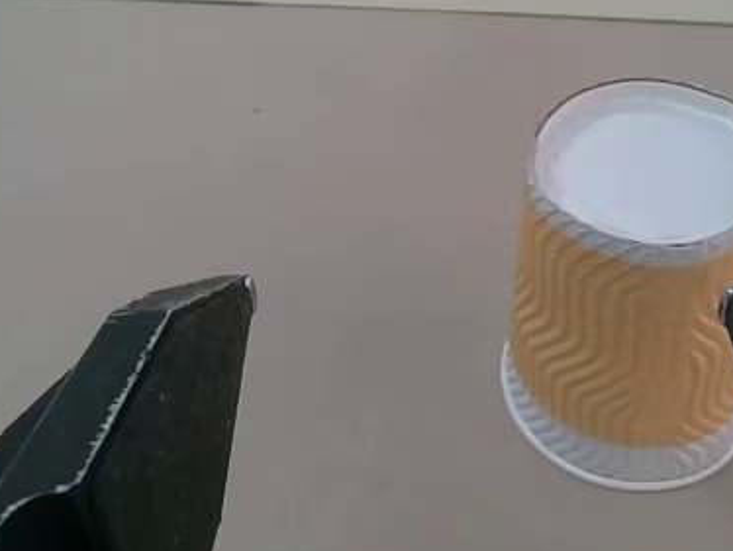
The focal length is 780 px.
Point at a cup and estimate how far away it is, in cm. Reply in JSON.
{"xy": [645, 310], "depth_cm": 16.2}
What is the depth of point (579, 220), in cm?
16.0
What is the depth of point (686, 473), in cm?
20.1
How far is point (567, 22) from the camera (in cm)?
35.4
